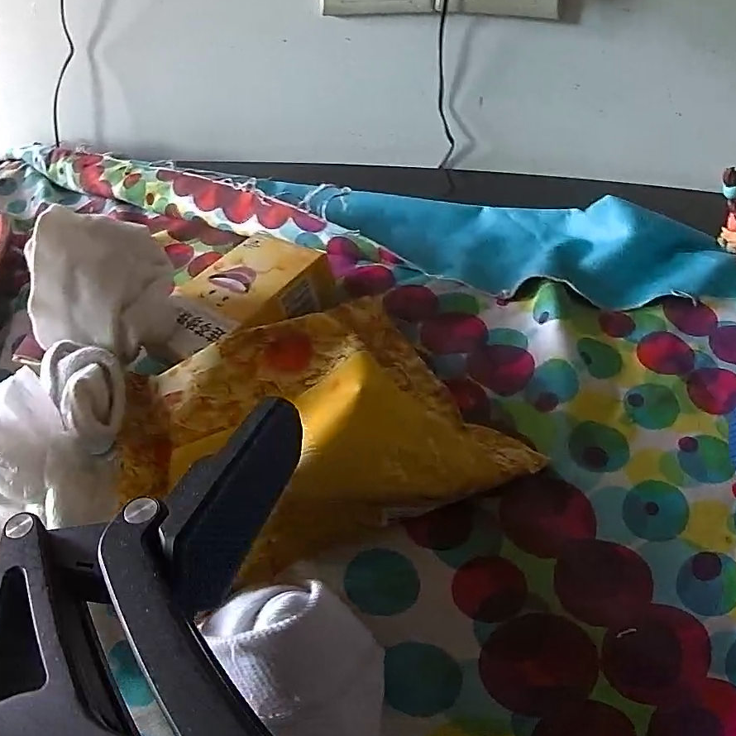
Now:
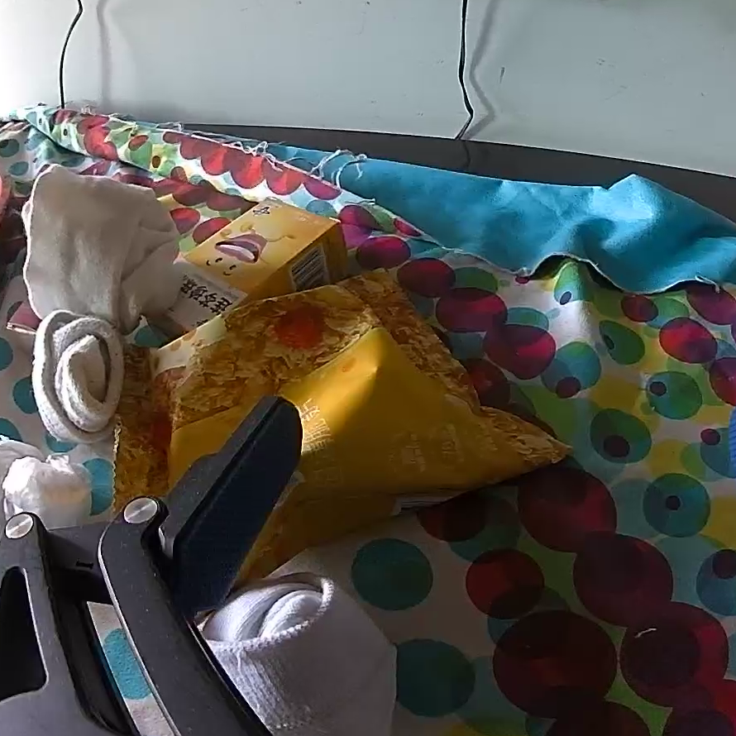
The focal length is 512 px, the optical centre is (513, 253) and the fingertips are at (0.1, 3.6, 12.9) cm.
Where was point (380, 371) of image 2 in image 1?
[363, 391]
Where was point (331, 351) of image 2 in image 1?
[318, 374]
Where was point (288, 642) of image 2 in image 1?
[278, 634]
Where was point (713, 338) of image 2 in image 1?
[690, 350]
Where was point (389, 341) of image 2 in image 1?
[372, 363]
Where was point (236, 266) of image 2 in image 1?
[229, 298]
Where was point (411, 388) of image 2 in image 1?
[393, 406]
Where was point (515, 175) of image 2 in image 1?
[495, 202]
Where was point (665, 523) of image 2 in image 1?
[644, 528]
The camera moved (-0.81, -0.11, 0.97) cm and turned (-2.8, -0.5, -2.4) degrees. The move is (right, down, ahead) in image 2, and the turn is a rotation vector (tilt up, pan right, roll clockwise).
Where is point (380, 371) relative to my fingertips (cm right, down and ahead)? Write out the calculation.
In image 1: (363, 391)
Lens distortion: too large to triangulate
Depth ≈ 14.1 cm
Right of the camera ≈ -3.8 cm
Down from the camera ≈ 3.4 cm
From the fingertips = (right, down, depth) - fingertips = (-3.8, 3.4, 14.1) - (0.1, 3.6, 12.9) = (-3.9, -0.2, 1.2) cm
Between the fingers? maybe
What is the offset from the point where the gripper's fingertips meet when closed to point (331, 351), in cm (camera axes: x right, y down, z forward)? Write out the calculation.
In image 1: (318, 374)
Lens distortion: too large to triangulate
Depth ≈ 15.6 cm
Right of the camera ≈ -5.9 cm
Down from the camera ≈ 3.2 cm
From the fingertips = (right, down, depth) - fingertips = (-5.9, 3.2, 15.6) - (0.1, 3.6, 12.9) = (-6.0, -0.4, 2.7) cm
Between the fingers? no
